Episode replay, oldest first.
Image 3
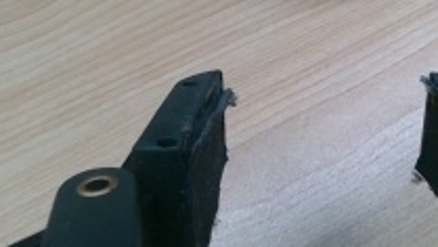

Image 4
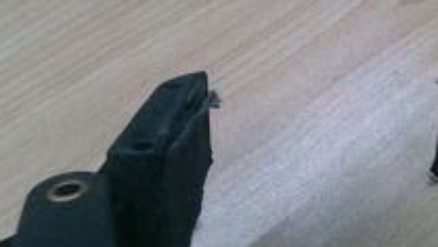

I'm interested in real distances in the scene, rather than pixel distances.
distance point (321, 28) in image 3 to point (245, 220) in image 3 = 8.2 cm
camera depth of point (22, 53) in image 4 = 18.7 cm
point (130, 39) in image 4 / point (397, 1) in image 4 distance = 10.2 cm
